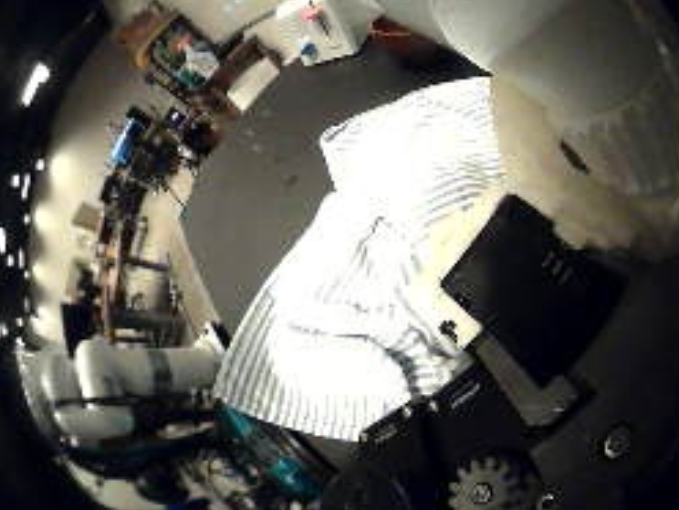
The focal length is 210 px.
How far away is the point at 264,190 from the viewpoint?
0.365 m

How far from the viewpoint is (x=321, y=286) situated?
0.754 ft

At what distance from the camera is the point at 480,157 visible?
197 millimetres

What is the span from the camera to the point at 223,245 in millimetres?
386

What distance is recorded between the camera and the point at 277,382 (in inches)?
9.50

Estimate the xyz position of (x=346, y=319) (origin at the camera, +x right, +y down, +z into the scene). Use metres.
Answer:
(0.006, 0.067, 0.212)

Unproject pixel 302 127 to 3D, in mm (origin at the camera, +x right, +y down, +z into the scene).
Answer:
(-79, -249, 364)

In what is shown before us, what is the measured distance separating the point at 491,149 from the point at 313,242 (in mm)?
261

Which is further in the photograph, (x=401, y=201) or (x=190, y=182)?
(x=190, y=182)

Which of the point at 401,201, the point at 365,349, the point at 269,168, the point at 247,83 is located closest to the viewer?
the point at 365,349

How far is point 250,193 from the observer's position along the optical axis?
0.383 meters

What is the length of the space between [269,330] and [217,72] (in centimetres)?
129.4

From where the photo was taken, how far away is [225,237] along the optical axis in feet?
1.273

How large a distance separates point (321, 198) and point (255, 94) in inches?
37.17

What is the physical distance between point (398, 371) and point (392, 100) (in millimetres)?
386

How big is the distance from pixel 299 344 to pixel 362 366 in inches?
3.29

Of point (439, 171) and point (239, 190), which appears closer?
point (439, 171)

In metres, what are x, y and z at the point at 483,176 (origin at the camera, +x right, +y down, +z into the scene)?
(0.159, -0.086, 0.187)

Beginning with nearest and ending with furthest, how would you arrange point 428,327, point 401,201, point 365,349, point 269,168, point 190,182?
point 428,327 < point 365,349 < point 401,201 < point 269,168 < point 190,182

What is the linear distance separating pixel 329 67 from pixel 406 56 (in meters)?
0.243

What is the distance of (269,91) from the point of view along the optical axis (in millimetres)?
486

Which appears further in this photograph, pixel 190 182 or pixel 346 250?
pixel 190 182

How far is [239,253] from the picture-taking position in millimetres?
356
